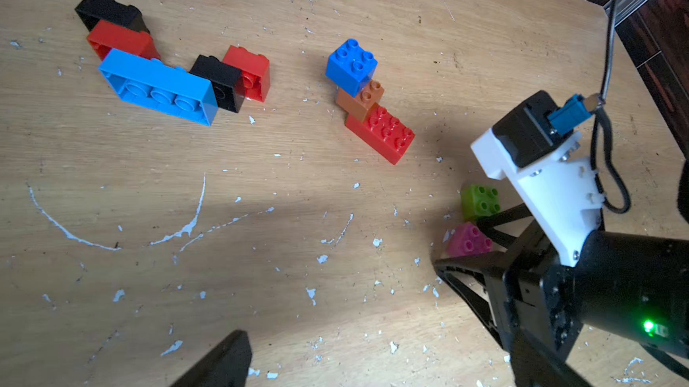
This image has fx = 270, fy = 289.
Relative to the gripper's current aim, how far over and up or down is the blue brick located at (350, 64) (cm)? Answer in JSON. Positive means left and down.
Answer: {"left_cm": 1.9, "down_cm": -7.6}
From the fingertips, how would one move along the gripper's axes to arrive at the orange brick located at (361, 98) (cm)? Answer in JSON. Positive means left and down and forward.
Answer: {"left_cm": 1.1, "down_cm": -5.0, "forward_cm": 18.2}
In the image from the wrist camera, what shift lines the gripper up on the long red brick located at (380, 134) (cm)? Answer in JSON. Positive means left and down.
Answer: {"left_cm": -0.7, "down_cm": -1.8}
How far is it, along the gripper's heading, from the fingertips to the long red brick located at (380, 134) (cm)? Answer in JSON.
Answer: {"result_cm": 18.9}
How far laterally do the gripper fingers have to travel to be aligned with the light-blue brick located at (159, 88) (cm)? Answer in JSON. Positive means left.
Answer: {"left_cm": 15.2}
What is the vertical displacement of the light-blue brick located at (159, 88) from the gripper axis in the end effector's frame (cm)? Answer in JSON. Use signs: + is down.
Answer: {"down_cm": -6.4}
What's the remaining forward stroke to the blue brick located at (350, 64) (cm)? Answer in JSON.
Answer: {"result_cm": 17.9}
